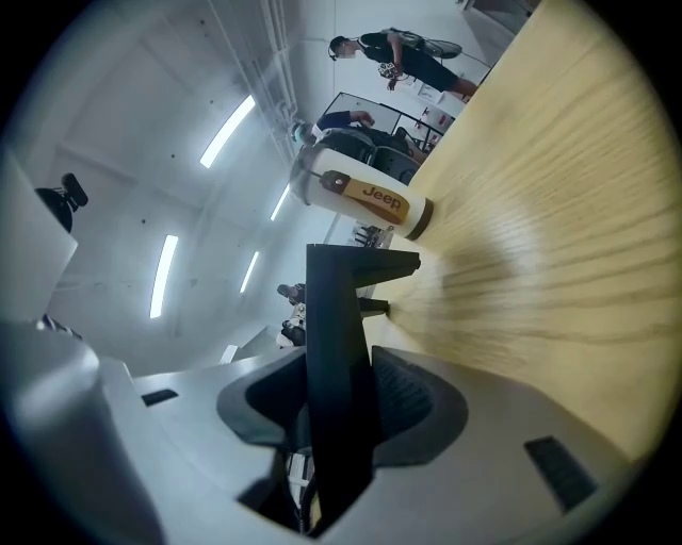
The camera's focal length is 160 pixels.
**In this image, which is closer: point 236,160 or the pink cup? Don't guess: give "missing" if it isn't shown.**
missing

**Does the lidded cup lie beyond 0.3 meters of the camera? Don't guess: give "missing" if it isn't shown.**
no

